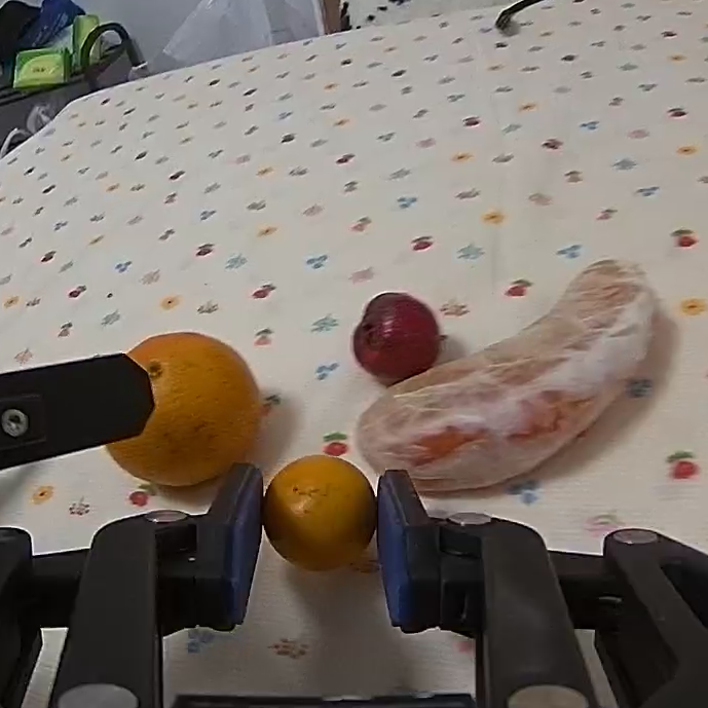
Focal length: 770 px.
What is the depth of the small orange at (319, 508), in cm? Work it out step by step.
True size ≈ 2.0 cm
Opposite edges: (319, 455), (319, 569)
Size in the image = 569 - 455 = 114 px
Depth = focal length * true size / size in the image = 770 * 2.0 / 114 = 13.5 cm
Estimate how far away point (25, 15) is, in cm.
171.2
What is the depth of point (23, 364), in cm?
27.5
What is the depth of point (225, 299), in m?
0.269
